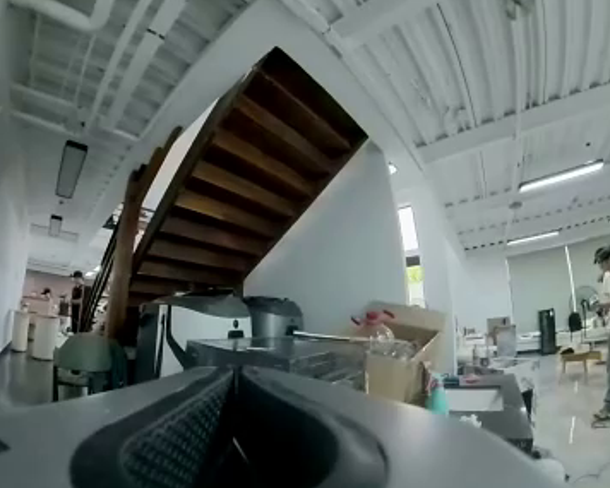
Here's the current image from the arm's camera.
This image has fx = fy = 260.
For this image, determine the depth of point (x=316, y=177). In feet, please.
7.9 ft.

Which lies at a shorter distance from the camera: point (x=223, y=47) or point (x=338, y=199)?
Point (x=223, y=47).

At what distance from the camera does point (x=179, y=343) appear in feet?
4.0 ft.

